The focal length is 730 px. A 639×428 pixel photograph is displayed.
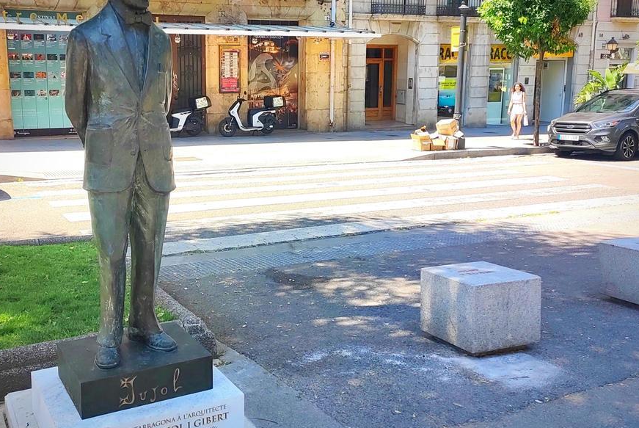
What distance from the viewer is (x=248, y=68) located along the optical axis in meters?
24.2

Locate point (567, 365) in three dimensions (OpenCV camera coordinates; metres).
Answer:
(1.79, 1.09, 5.33)

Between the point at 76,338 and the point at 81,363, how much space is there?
84 centimetres

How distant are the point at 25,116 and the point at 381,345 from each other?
18.5 meters

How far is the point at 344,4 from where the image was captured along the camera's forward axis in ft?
83.2

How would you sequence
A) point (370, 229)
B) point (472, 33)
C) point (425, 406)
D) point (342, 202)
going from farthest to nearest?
1. point (472, 33)
2. point (342, 202)
3. point (370, 229)
4. point (425, 406)

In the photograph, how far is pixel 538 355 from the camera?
551 cm

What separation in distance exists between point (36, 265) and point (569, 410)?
497 cm

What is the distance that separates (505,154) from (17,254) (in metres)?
15.0

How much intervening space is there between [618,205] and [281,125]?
15.0m

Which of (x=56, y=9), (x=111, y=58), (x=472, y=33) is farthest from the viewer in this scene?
(x=472, y=33)

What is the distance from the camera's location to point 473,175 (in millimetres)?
15450

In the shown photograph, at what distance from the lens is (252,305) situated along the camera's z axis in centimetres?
656

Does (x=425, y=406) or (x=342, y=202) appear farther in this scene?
(x=342, y=202)

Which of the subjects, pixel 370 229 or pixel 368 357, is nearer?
pixel 368 357

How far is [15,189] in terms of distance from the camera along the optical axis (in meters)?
12.7

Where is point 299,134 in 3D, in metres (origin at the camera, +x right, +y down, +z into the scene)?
(-0.66, -2.62, 24.16)

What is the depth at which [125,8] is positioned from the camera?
3.65 meters

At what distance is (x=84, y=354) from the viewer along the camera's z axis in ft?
13.0

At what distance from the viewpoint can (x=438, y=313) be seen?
18.8 feet

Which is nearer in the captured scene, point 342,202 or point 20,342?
point 20,342

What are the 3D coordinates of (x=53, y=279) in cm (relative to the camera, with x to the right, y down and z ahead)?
(-240, 59, 653)

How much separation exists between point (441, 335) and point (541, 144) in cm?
1667
